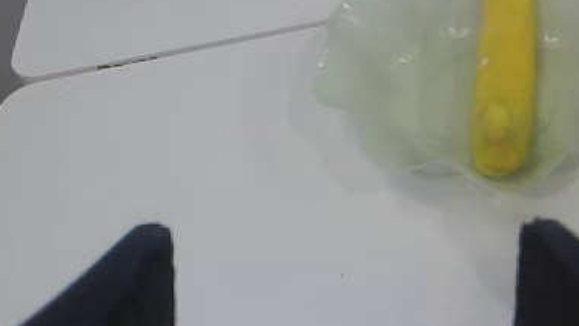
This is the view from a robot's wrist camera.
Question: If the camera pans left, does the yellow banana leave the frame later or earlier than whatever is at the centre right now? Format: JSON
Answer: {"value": "earlier"}

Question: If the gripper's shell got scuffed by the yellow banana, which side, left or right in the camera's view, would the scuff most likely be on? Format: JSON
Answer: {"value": "right"}

